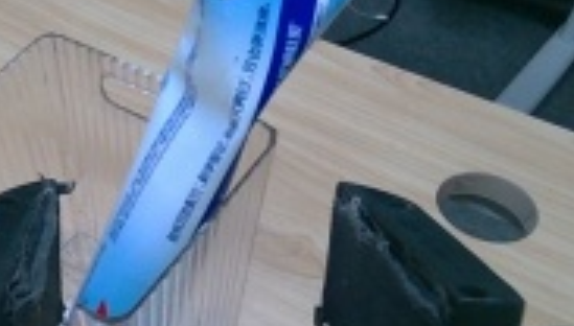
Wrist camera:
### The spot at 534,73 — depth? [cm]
153.2 cm

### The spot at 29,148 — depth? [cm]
28.2 cm

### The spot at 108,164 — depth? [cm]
29.3 cm

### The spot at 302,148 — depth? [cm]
40.2 cm

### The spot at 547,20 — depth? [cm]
174.0 cm

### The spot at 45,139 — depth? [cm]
28.9 cm

